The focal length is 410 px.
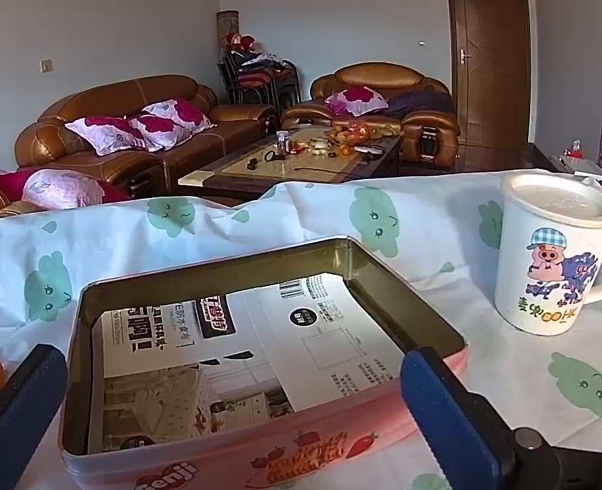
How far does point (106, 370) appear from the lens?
0.765ft

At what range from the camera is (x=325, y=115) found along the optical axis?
336.2cm

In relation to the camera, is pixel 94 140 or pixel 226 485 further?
pixel 94 140

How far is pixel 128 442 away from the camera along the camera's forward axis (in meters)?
0.184

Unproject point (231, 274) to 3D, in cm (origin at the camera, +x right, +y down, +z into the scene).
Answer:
(-5.1, 2.1, 29.1)

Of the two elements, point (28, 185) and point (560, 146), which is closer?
point (28, 185)

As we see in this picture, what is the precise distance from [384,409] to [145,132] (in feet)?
8.544

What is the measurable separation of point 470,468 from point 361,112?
3505mm

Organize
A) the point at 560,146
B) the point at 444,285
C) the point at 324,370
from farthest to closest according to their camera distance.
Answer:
the point at 560,146, the point at 444,285, the point at 324,370

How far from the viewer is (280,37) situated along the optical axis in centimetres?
409.2

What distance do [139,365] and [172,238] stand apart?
109 millimetres

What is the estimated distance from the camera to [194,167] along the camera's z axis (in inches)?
97.20

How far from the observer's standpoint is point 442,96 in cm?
334.2

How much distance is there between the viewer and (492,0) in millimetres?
3317

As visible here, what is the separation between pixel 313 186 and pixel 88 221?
200 mm

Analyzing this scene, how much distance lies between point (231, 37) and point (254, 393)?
442.7 cm

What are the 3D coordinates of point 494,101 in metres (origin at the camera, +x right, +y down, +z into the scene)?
(2.115, -1.473, 3.786)

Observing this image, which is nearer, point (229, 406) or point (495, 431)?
point (495, 431)

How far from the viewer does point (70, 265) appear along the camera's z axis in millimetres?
294

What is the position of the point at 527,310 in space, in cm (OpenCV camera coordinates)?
(16.6, 4.7, 25.8)

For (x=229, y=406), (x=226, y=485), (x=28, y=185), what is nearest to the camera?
(x=226, y=485)

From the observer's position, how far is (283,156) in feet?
6.358

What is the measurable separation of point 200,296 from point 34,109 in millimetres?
2759
